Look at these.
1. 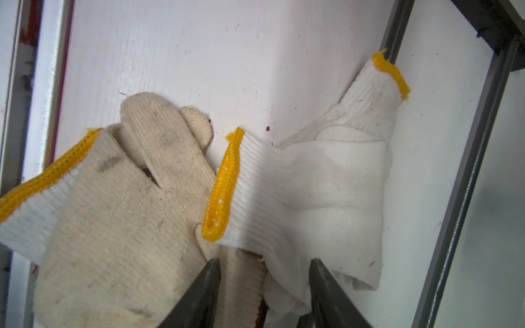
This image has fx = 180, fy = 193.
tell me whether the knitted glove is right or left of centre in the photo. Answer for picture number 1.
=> left
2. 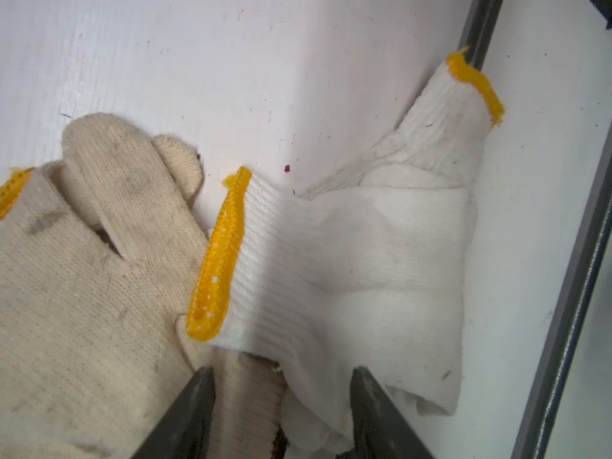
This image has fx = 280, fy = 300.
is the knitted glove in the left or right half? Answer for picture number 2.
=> left
